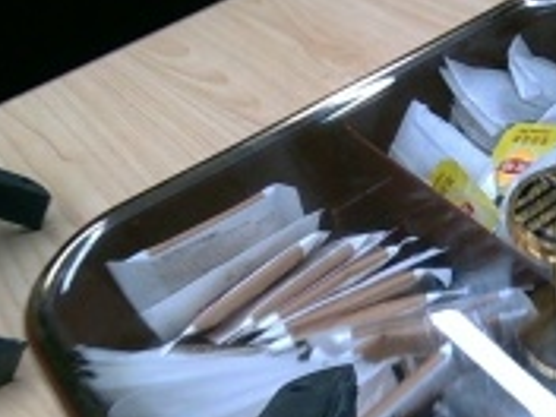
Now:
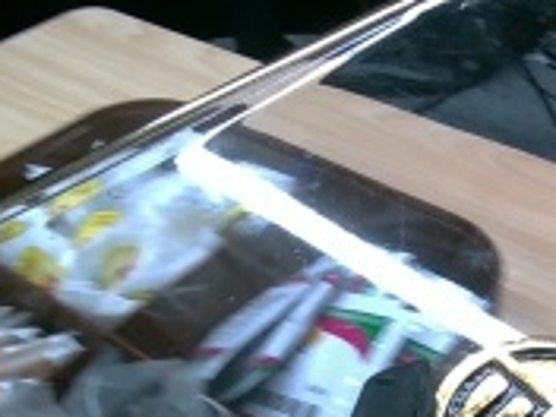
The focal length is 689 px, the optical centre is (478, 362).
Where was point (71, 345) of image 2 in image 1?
[525, 307]
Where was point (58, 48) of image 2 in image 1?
out of view
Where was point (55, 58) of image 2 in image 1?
out of view
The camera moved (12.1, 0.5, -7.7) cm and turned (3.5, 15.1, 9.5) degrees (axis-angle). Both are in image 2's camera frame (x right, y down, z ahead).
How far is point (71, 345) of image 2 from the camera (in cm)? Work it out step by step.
In image 1: (525, 307)
Lens distortion: small
Without the rotation = (525, 307) rotated by (-3.5, -15.1, -9.5) degrees = (336, 357)
Disparity in x = 336 - 71 = 265 px
Pixels from centre = 336 - 478 = -142 px
Depth = (focal length * move right - pixels from centre * move ahead) / disparity = (689 * 12.1 - (-142) * (-7.7)) / 265 = (8336.9 - 1093.4) / 265 = 7243.5 / 265 = 27.3 cm
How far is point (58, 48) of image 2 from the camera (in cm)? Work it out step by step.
In image 1: out of view, so can't triangulate
Depth: about 52.8 cm
